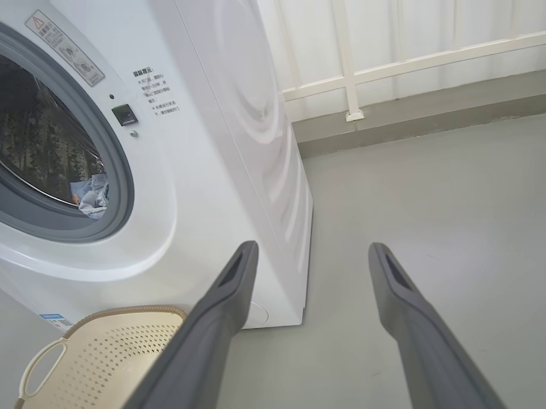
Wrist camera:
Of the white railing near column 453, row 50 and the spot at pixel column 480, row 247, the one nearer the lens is the spot at pixel column 480, row 247.
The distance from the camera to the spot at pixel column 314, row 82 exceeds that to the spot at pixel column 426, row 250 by 44 cm.
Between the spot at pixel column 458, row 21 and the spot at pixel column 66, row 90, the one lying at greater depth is the spot at pixel column 458, row 21.
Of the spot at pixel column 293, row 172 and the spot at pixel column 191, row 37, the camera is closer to the spot at pixel column 191, row 37.
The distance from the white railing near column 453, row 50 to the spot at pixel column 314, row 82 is 47 cm.
